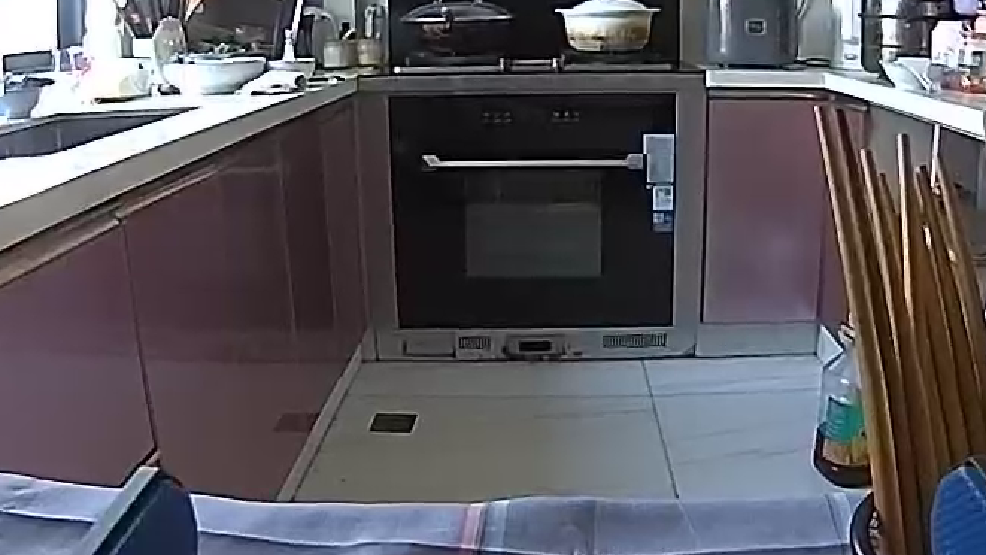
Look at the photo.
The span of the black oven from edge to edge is seventy-six centimetres.
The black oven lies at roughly two hundred forty-six centimetres from the camera.
